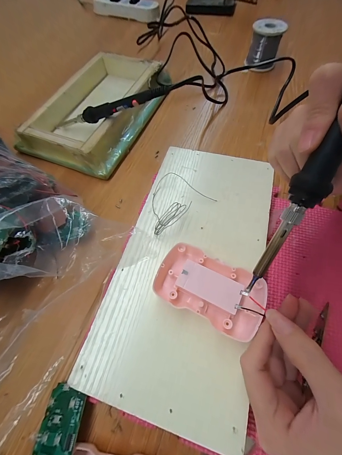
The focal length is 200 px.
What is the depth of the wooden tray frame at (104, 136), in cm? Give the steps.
Edge pixels: (15, 148), (160, 63)
Actual span across the view ≈ 29.7 cm
Span in the image = sqrt((160 - 15)^2 + (148 - 63)^2) = 168 px
Distance from the camera = focal length * actual span / span in the image = 200 * 29.7 / 168 = 35.4 cm
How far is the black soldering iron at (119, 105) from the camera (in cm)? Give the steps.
Edge pixels: (58, 125), (169, 92)
Actual span across the view ≈ 17.4 cm
Span in the image = sqrt((169 - 58)^2 + (125 - 92)^2) = 116 px
Distance from the camera = focal length * actual span / span in the image = 200 * 17.4 / 116 = 30.0 cm
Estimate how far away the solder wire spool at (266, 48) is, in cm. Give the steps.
Edge pixels: (272, 18), (259, 72)
Actual span across the view ≈ 11.1 cm
Span in the image = sqrt((272 - 259)^2 + (72 - 18)^2) = 56 px
Distance from the camera = focal length * actual span / span in the image = 200 * 11.1 / 56 = 39.6 cm
